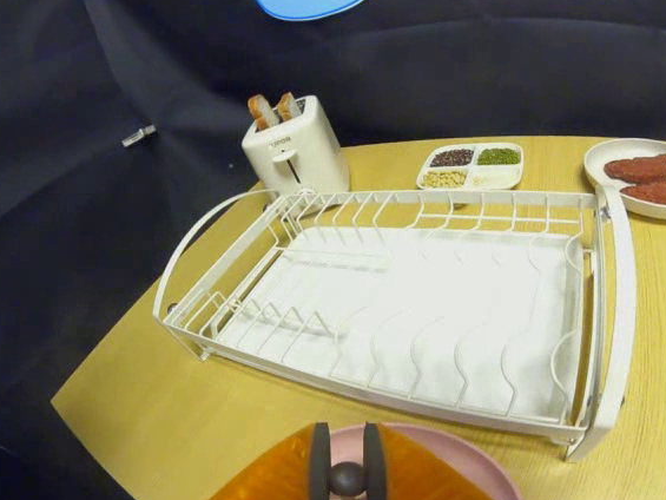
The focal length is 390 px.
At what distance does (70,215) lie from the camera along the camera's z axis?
78.2cm

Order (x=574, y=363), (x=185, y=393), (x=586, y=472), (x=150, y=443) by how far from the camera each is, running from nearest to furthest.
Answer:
(x=586, y=472) → (x=574, y=363) → (x=150, y=443) → (x=185, y=393)

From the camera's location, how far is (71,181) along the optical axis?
0.777 m

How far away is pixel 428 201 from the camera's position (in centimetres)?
41.1

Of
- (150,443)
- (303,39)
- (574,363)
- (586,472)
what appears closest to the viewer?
(586,472)

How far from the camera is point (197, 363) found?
1.376 ft

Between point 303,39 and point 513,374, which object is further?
point 303,39

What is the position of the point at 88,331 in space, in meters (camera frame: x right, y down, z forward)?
(-0.619, 0.223, 0.815)

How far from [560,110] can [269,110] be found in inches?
20.92

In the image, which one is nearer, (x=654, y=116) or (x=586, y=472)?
(x=586, y=472)

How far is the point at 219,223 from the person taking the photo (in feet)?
2.443

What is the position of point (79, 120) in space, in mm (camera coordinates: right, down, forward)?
(-641, -385, 771)

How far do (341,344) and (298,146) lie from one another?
0.328 metres

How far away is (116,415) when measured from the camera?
0.387 m

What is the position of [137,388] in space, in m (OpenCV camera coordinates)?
(-0.252, 0.196, 0.417)

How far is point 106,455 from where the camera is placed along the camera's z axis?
33.4 centimetres

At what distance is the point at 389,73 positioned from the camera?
2.299 ft

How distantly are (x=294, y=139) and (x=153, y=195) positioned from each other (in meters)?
0.617

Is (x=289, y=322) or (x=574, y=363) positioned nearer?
(x=574, y=363)

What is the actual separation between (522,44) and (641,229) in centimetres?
44.9

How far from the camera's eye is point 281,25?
696mm

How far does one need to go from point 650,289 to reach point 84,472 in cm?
127.6

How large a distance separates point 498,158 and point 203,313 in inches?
19.89
